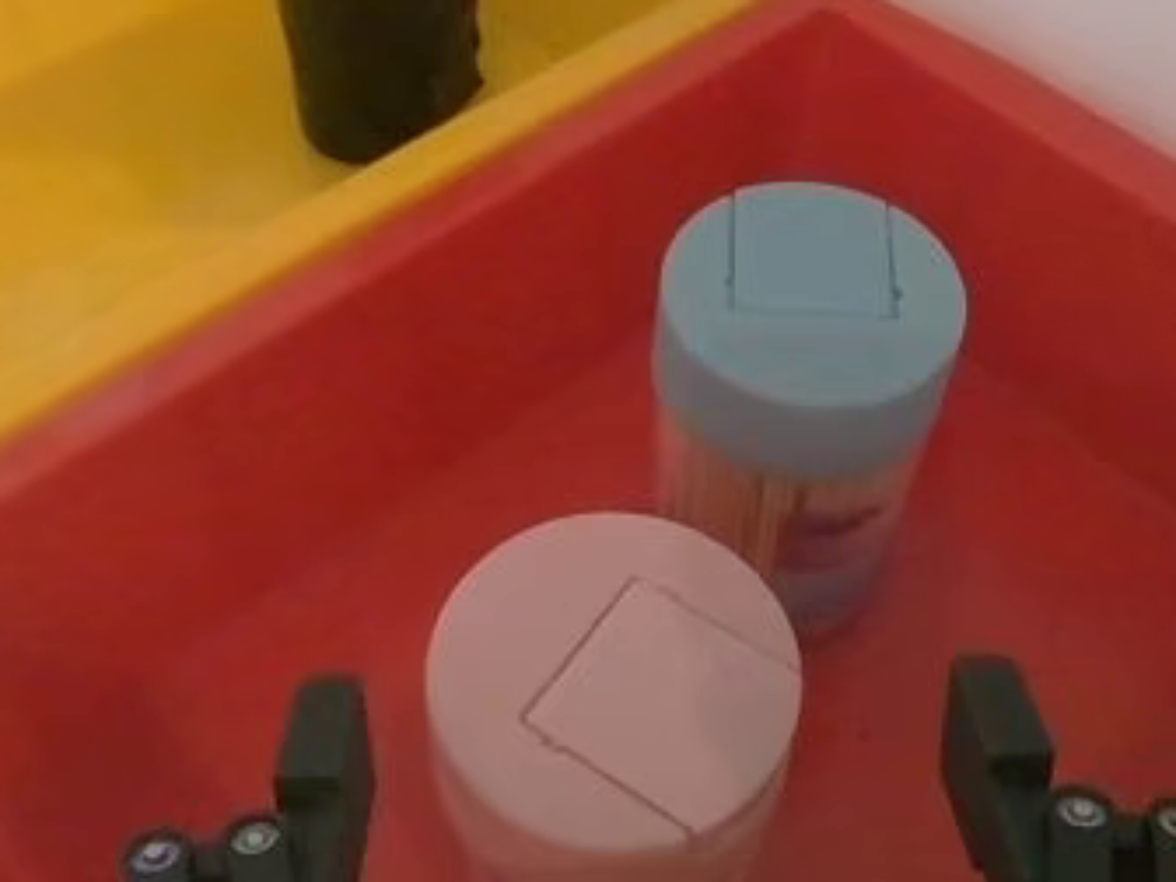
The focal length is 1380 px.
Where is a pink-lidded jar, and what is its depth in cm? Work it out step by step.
Pixel: (610, 740)
Opposite edges: (439, 769), (798, 706)
Size in pixels = √((798 - 439)² + (769 - 706)²) = 364 px
Actual size ≈ 4.6 cm
Depth = focal length · actual size / size in pixels = 1380 · 4.6 / 364 = 17.4 cm
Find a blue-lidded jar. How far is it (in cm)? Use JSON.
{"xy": [810, 390], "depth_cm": 21.0}
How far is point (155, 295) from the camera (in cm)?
24.5
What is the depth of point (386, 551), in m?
0.282
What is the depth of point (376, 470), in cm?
27.4
